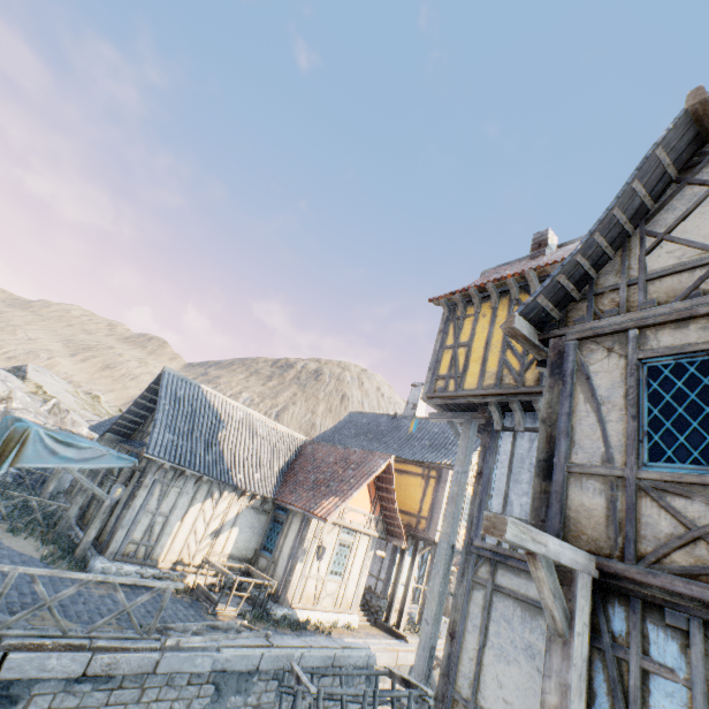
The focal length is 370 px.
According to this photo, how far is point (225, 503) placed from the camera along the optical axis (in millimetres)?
13512

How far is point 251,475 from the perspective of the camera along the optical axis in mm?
14363

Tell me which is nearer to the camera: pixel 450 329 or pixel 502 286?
pixel 502 286

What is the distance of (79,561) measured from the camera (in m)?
10.8

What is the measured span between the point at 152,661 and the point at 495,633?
269 inches

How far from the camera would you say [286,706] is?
1003 cm

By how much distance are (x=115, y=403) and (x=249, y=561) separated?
78.8 meters

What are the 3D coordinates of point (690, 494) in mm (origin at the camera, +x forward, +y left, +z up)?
(3550, -3203, -1337)

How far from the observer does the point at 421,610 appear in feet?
58.4

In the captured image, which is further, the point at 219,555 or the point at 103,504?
the point at 219,555

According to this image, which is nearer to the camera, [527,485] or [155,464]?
[527,485]

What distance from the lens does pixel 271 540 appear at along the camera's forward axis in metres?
14.1

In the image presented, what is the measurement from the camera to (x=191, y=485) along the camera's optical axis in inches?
499

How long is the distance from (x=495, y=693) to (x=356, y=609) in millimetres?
10280

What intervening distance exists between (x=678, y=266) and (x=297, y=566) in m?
13.3

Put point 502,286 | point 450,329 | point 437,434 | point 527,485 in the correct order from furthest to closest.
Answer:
point 437,434 → point 450,329 → point 502,286 → point 527,485

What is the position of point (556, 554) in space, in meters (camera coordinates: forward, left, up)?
(3.54, -1.92, -1.90)

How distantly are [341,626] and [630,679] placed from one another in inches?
520

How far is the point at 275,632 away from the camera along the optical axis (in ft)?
36.6

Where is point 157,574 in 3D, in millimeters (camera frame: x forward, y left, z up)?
(11496, 6123, -6837)

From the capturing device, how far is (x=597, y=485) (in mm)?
4220

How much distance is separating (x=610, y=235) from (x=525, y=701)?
7099 millimetres

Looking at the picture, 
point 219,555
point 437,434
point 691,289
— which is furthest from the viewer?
point 437,434
